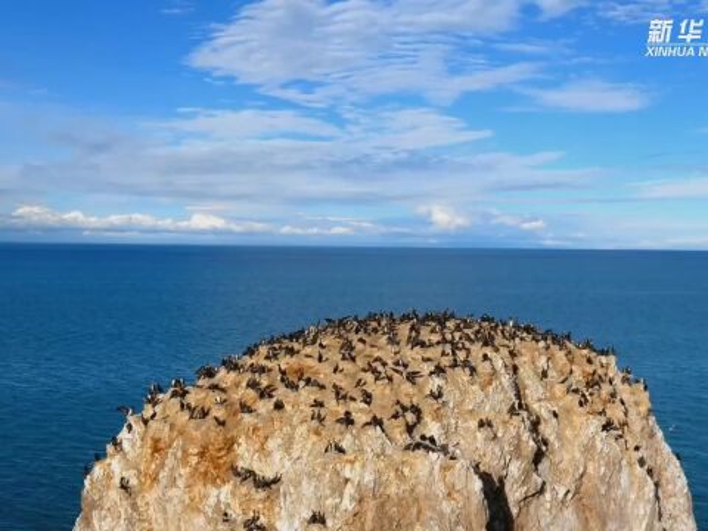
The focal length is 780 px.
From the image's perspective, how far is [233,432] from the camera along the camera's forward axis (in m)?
36.8

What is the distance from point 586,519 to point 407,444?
13972mm

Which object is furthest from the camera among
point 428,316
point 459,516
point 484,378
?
point 428,316

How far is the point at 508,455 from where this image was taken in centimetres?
4081

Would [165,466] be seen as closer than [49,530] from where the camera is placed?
Yes

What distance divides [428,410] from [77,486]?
3994 centimetres

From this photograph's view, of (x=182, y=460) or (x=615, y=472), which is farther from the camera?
(x=615, y=472)

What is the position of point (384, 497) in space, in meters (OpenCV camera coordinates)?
(1.32, 10.25, 34.33)

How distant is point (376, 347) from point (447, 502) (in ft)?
37.4

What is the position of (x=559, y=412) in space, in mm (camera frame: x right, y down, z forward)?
(11739, 8414, 45203)

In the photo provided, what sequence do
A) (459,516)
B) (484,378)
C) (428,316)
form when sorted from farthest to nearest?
(428,316) > (484,378) > (459,516)

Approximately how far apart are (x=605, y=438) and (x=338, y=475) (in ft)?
57.3

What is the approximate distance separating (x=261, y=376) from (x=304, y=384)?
2.74 metres

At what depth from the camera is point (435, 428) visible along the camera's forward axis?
1523 inches

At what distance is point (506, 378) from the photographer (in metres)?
43.6

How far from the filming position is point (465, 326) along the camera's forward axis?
161 ft

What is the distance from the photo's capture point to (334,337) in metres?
44.9

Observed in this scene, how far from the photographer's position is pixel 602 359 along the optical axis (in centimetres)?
5107

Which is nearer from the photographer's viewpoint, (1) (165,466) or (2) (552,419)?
(1) (165,466)

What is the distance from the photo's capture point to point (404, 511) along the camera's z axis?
3435 centimetres

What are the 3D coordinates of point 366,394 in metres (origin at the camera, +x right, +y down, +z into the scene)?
(0.61, 6.37, 38.36)

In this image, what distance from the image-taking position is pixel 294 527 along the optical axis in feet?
112

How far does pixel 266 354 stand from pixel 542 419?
1588cm
